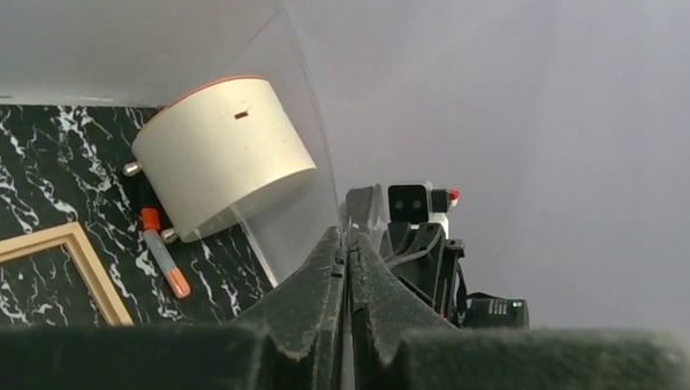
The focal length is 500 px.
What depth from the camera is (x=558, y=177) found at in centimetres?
73.6

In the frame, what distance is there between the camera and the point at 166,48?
843mm

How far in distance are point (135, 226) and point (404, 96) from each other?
48.3 cm

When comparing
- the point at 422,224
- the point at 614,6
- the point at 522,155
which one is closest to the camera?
the point at 422,224

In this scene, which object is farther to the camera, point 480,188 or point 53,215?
point 480,188

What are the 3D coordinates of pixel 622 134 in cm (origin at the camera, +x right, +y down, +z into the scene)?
(39.0, -8.6, 68.5)

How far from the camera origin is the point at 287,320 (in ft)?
0.267

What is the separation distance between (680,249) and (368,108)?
518 millimetres

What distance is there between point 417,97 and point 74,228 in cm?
55.3

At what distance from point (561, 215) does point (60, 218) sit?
0.721 meters

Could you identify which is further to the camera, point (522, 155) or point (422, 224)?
point (522, 155)

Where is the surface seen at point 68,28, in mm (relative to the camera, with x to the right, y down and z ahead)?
(-380, -230, 680)

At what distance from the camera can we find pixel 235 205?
28.54 inches

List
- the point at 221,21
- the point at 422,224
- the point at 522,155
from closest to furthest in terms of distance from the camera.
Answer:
the point at 422,224 < the point at 522,155 < the point at 221,21

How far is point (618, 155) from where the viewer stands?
692 millimetres

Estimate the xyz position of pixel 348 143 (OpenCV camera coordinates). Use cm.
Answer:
(0.7, -9.4, 90.1)

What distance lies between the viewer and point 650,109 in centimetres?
66.2

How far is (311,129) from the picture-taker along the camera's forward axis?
935mm

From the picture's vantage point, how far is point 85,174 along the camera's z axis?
76.2 centimetres

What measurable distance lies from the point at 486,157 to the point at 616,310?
29.5 centimetres

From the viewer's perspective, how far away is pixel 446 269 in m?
0.444

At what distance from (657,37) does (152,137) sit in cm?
71.3

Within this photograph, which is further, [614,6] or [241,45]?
[241,45]
